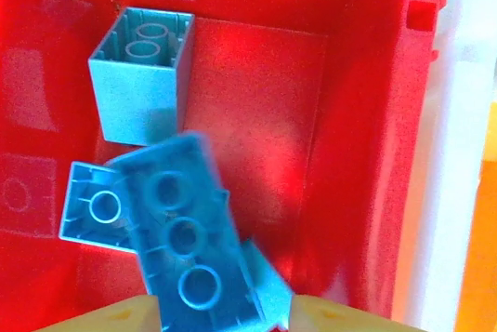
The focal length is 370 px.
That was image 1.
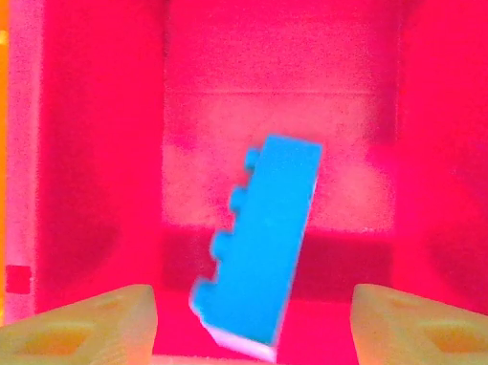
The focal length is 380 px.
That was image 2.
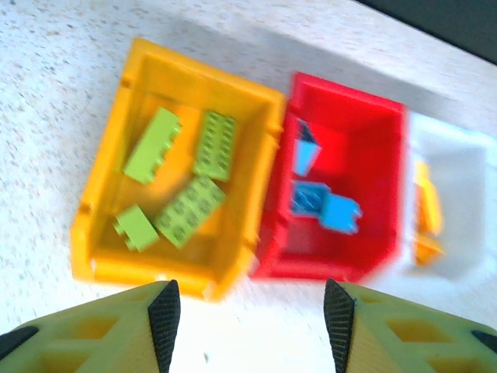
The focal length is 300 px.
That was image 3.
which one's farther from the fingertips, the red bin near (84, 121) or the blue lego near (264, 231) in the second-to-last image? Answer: The red bin
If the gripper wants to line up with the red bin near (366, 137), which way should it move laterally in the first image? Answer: Right
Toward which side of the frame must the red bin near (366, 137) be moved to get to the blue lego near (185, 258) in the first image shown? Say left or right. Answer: Left
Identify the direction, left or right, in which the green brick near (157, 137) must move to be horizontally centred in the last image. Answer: Right
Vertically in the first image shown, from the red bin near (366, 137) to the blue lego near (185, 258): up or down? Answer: Down
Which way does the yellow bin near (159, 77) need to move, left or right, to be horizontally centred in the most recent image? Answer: Right
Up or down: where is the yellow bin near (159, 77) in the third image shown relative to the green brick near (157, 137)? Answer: Up
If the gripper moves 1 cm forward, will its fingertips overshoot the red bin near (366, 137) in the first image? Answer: Nope
